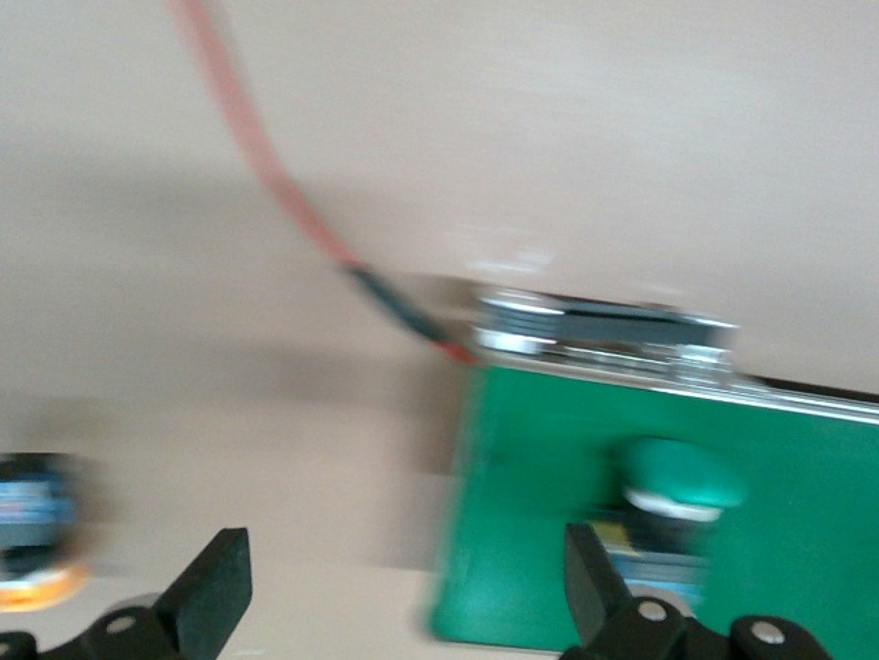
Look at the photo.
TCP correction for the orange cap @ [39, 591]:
214 mm left; 90 mm down
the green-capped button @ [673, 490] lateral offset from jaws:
110 mm right
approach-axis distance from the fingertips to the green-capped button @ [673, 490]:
66 mm
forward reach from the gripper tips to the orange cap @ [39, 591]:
120 mm
